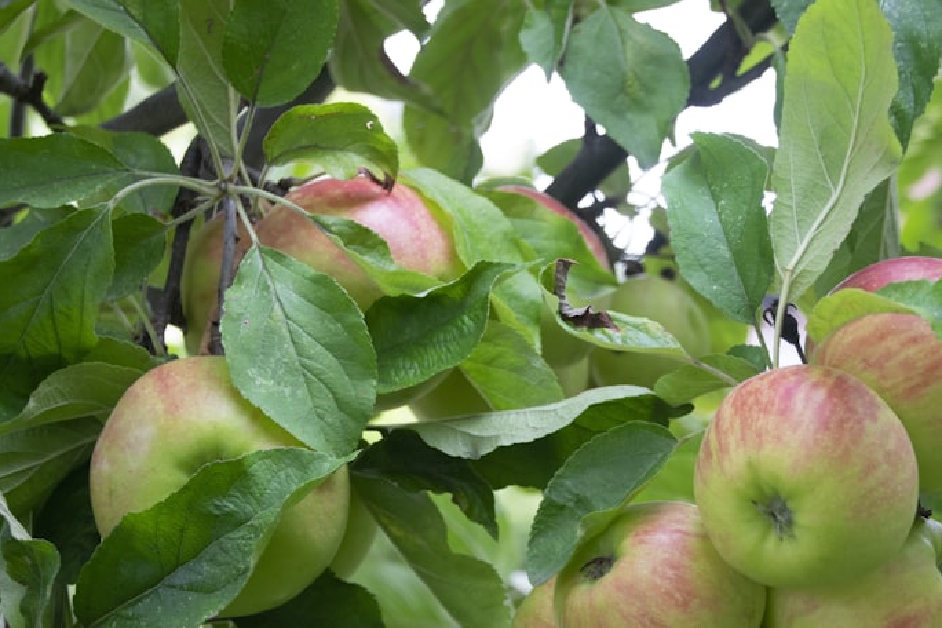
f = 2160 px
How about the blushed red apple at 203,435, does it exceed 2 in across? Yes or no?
yes

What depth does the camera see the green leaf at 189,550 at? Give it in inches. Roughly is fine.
roughly 23 in

